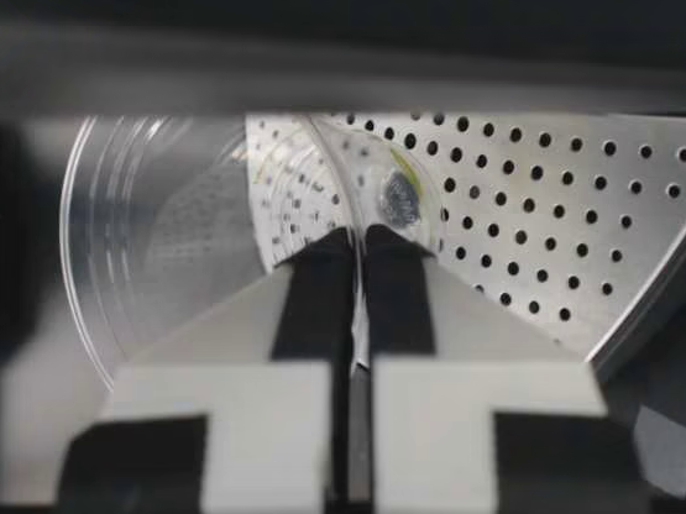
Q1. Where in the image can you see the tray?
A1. [574, 218]

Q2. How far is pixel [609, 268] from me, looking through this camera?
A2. 189 mm

